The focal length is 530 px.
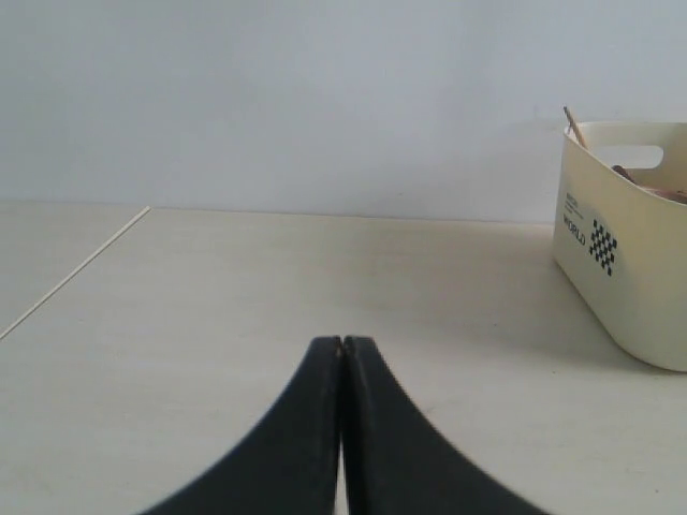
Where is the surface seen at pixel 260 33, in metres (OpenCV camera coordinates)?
(-0.092, -0.225, 0.598)

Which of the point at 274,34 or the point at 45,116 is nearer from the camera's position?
the point at 274,34

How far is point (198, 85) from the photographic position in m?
0.636

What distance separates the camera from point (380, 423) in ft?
0.265

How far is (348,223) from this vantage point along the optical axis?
0.669m

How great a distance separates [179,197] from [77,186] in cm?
14.3

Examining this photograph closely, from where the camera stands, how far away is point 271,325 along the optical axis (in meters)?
0.475

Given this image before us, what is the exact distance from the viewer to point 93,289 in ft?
1.749

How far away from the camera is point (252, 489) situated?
0.062 metres

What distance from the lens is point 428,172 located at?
0.651 m

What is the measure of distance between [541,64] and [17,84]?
626 mm

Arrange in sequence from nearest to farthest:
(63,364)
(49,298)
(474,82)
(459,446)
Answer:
(459,446) → (63,364) → (49,298) → (474,82)

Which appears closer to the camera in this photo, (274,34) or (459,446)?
(459,446)

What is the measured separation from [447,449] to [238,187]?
2.108 feet

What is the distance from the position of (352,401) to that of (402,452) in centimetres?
2.1

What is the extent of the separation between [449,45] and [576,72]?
14.0cm

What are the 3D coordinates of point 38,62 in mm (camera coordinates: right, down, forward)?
(-369, -208, 648)

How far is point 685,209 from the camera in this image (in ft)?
1.172

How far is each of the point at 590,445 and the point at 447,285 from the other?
210 millimetres

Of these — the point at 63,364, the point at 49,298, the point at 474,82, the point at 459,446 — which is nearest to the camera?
the point at 459,446

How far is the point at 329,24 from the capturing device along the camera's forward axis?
1.915 ft

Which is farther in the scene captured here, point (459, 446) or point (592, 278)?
point (592, 278)

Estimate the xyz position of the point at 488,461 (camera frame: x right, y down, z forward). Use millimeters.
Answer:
(94, 146, 341)
